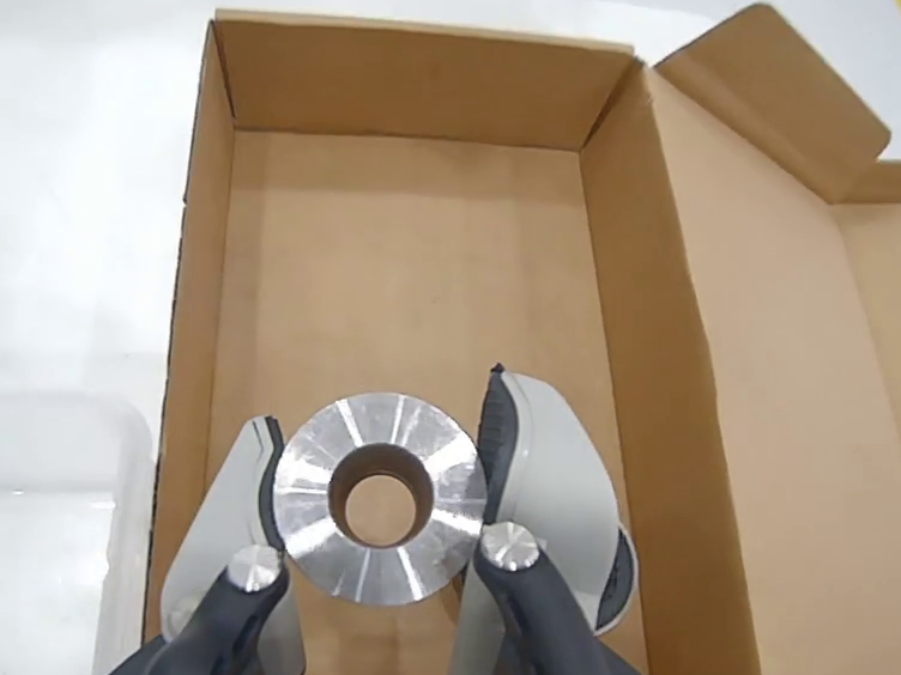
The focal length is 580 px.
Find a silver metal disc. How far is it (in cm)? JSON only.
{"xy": [381, 432], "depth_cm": 11.5}
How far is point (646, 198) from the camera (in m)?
0.278
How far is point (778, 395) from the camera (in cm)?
25.4
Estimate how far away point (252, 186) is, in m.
0.309
